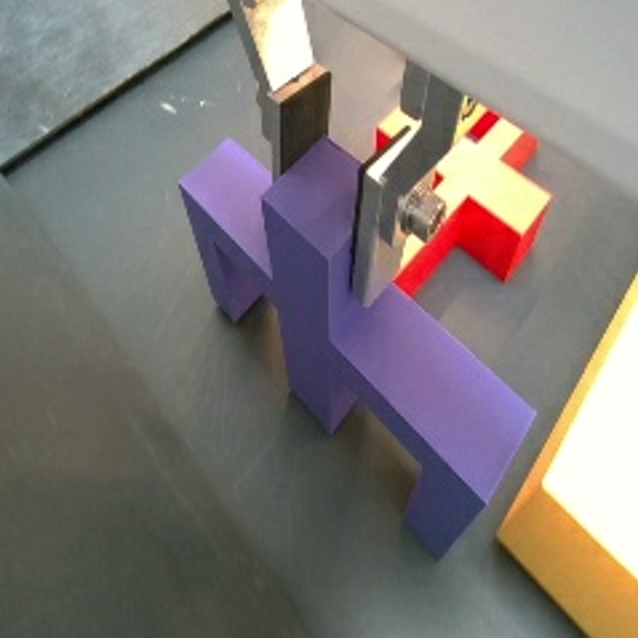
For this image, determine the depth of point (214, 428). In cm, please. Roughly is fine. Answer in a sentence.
Point (214, 428) sits about 21 cm away.
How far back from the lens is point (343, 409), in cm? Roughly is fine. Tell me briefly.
20 cm.
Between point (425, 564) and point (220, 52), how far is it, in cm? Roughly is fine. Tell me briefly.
34 cm
